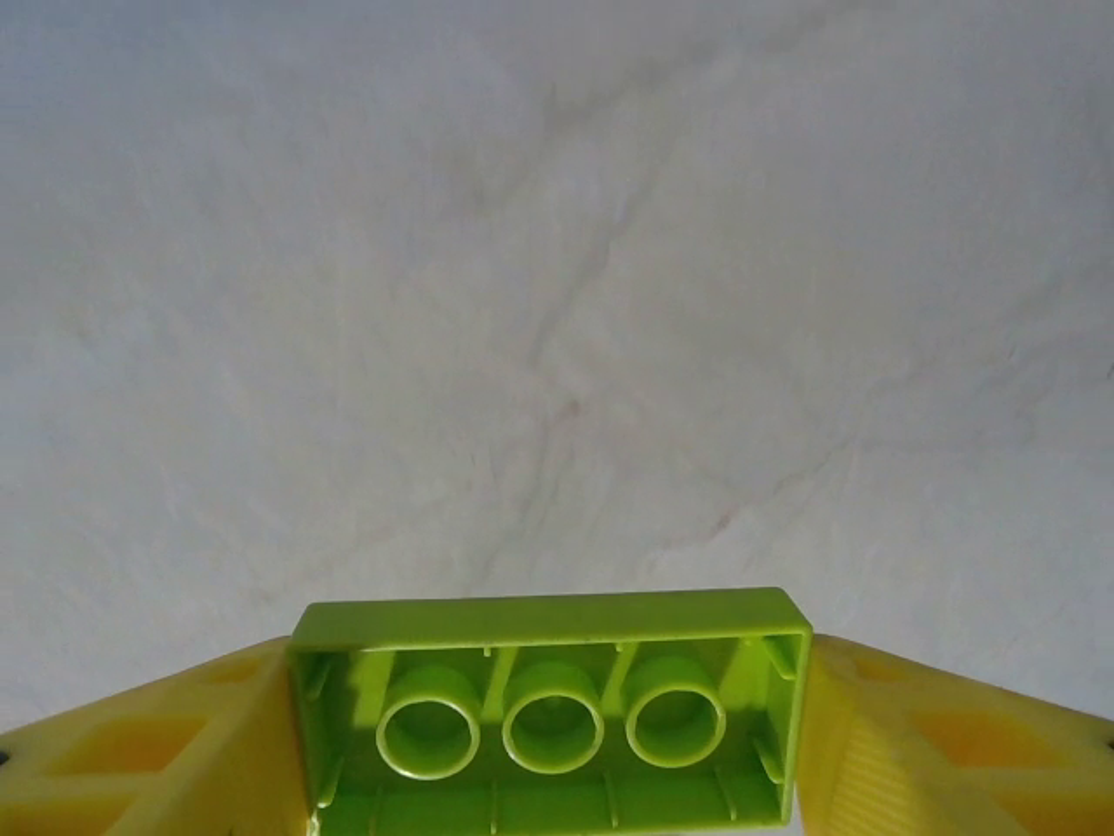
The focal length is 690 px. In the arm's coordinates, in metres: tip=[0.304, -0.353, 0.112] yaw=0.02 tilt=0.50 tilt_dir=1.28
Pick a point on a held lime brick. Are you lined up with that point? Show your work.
Held lime brick: at (554, 721)
Spot straight below the gripper: (552, 679)
Offset right in the image ≈ 0.000 m
Offset up in the image ≈ -0.005 m
Image right, in the arm's axes = (cos(yaw), sin(yaw)) = (cos(0.02), sin(0.02)) = (1.000, 0.020)
Image up, in the arm's axes = (-sin(yaw), cos(yaw)) = (-0.020, 1.000)
Move = offset right · image right + offset up · image up = 0.000 · (1.000, 0.020) + (-0.005) · (-0.020, 1.000) = (0.000, -0.005) m
Goal = tip + move = (0.304, -0.353) + (0.000, -0.005) = (0.304, -0.358) m
Distance to move = √(0.000² + (-0.005)²) = 0.005 m
Lined up (within 0.02 m)? 0.005 < 0.02, so yes
